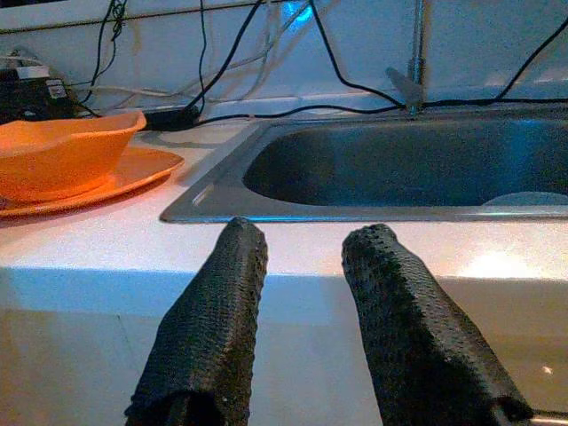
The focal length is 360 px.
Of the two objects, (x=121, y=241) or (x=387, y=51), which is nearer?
(x=121, y=241)

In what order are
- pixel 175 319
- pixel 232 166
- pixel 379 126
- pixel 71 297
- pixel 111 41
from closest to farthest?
pixel 175 319 < pixel 71 297 < pixel 232 166 < pixel 379 126 < pixel 111 41

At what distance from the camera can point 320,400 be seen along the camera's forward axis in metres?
0.231

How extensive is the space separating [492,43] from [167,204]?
21.89 inches

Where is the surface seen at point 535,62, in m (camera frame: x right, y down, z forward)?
(0.390, -0.228, 0.553)

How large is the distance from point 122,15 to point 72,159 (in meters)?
0.453

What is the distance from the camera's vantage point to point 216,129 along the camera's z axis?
1.950 ft

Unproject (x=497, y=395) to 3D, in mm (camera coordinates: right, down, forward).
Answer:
(32, 29, 54)

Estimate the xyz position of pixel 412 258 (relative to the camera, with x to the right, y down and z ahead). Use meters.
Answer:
(0.028, 0.011, 0.079)

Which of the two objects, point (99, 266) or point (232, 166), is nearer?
point (99, 266)

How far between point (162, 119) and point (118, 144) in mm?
356

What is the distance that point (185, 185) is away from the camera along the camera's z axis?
334 millimetres

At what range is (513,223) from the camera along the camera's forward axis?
0.216 m

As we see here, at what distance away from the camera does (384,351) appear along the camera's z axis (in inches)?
2.90

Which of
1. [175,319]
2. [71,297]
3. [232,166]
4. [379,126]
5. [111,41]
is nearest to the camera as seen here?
[175,319]

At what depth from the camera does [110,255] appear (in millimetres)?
224

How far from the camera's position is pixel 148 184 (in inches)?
13.45

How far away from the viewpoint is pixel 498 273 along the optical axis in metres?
0.174

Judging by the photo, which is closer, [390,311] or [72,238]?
[390,311]

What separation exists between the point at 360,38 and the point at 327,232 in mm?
463

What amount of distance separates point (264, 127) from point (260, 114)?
3.29 inches

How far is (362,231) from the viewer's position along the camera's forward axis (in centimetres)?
9.7

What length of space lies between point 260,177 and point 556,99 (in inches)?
19.50
